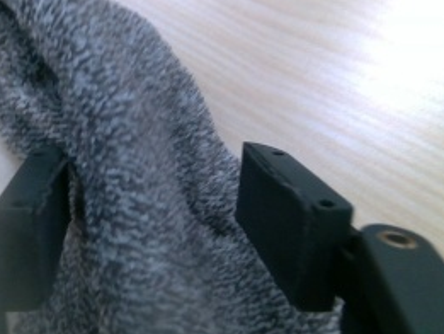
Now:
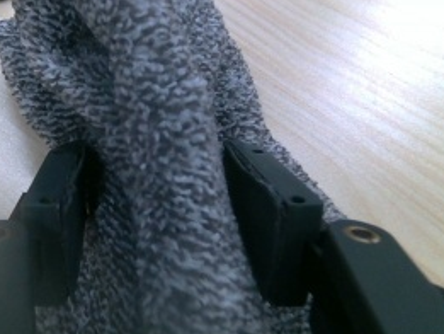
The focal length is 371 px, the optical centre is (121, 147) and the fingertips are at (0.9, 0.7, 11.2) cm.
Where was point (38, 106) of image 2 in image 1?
[15, 132]
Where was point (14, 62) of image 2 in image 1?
out of view
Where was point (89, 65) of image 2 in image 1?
[52, 94]
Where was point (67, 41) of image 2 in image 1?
[35, 76]
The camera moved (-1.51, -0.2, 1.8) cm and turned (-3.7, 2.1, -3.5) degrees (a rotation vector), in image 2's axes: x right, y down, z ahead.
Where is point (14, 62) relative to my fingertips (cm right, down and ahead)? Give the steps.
Same point in image 1: out of view, so can't triangulate
Depth by eye ≈ 11.4 cm
Right of the camera = (x − centre x) × depth ÷ focal length = (14 − 121) × 11.4 ÷ 371 = -3.3 cm
Down from the camera = (y − centre y) × depth ÷ focal length = (62 − 147) × 11.4 ÷ 371 = -2.6 cm
Offset = (right, down, depth) − fingertips = (-3.3, -2.6, 11.4) − (0.9, 0.7, 11.2) = (-4.2, -3.3, 0.2) cm
Between the fingers? no
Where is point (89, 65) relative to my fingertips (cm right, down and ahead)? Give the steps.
Same point in image 1: (52, 94)
Lens distortion: small
Without the rotation = (52, 94) rotated by (3.7, -2.1, 3.5) degrees = (41, 64)
Shift in x = 41 − 89 = -48 px
Pixels from centre = 41 − 121 = -80 px
Depth = (focal length × move right − pixels from centre × move ahead) ÷ shift = (371 × (-1.51) − (-80) × 1.8) ÷ (-48) = (-560.21 − (-144)) ÷ (-48) = -416.21 ÷ (-48) = 8.7 cm
Right of the camera = (x − centre x) × depth ÷ focal length = (89 − 121) × 8.7 ÷ 371 = -0.8 cm
Down from the camera = (y − centre y) × depth ÷ focal length = (65 − 147) × 8.7 ÷ 371 = -1.9 cm
Offset = (right, down, depth) − fingertips = (-0.8, -1.9, 8.7) − (0.9, 0.7, 11.2) = (-1.7, -2.6, -2.5) cm
Between the fingers? no
